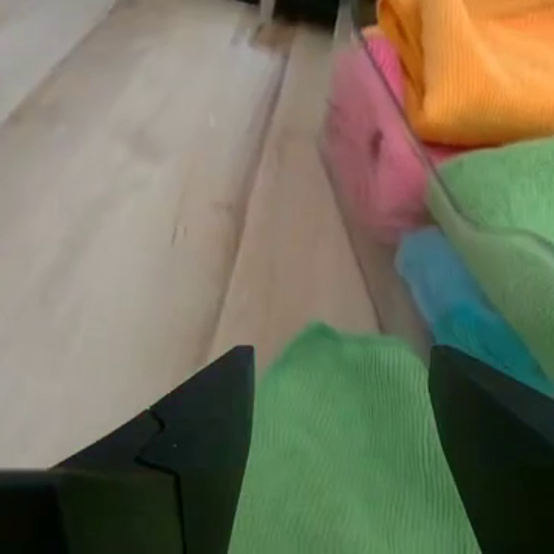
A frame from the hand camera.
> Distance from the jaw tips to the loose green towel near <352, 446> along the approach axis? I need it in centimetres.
Approx. 5.2 centimetres
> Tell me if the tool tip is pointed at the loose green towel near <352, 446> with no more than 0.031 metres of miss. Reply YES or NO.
NO
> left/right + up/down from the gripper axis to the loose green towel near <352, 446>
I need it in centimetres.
Right: 0.8 centimetres; down: 6.4 centimetres
